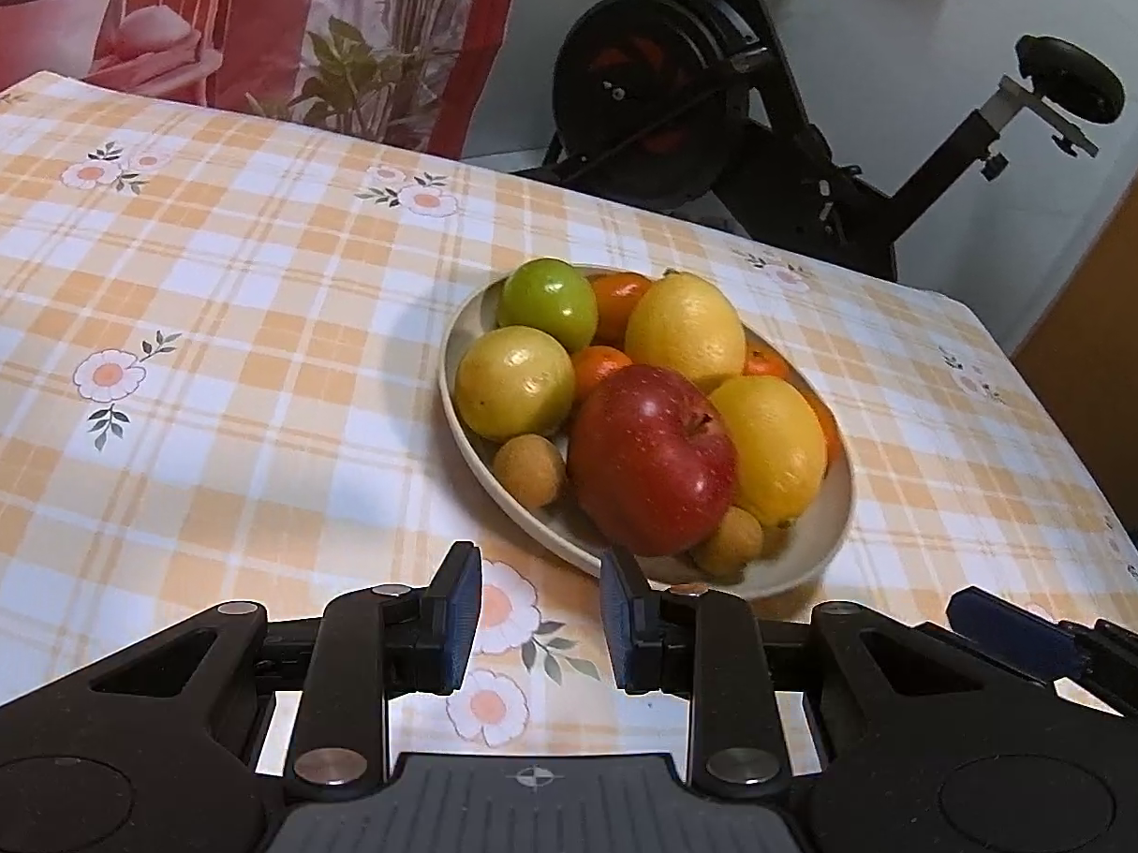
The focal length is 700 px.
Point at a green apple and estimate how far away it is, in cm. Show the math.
Pixel: (548, 295)
Edges: (504, 283), (597, 318)
Apparent span = √((597 - 504)² + (318 - 283)²) = 99 px
Actual span ≈ 4.4 cm
Distance = focal length · actual span / apparent span = 700 · 4.4 / 99 = 31.1 cm
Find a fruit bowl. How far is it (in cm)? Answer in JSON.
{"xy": [787, 561], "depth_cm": 26.9}
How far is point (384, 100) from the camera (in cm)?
86.3
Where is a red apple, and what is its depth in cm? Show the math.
Pixel: (652, 460)
Edges: (594, 390), (707, 534)
Apparent span = √((707 - 594)² + (534 - 390)²) = 183 px
Actual span ≈ 6.4 cm
Distance = focal length · actual span / apparent span = 700 · 6.4 / 183 = 24.5 cm
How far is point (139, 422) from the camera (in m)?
0.237
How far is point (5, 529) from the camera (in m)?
0.185
